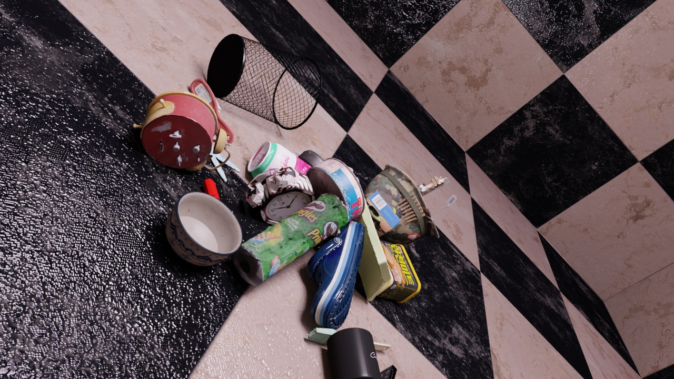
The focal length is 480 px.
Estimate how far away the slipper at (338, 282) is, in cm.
90.7
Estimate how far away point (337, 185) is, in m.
0.918
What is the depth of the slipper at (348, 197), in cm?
112.8
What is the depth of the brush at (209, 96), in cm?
101.4
